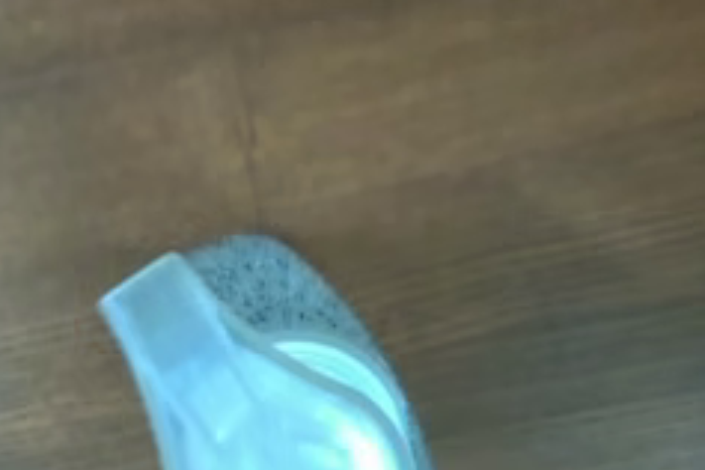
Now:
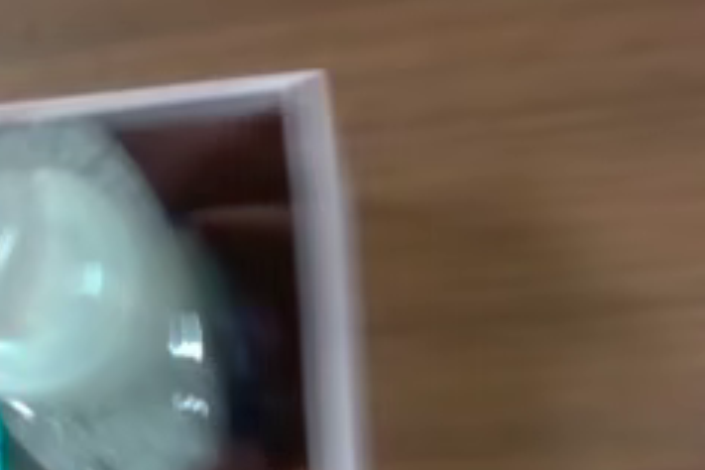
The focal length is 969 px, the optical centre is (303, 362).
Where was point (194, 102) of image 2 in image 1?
out of view
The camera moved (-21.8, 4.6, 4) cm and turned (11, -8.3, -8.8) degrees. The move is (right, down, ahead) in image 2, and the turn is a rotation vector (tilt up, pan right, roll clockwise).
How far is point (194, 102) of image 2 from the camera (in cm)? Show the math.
In image 1: out of view, so can't triangulate
Estimated depth ≈ 20.3 cm
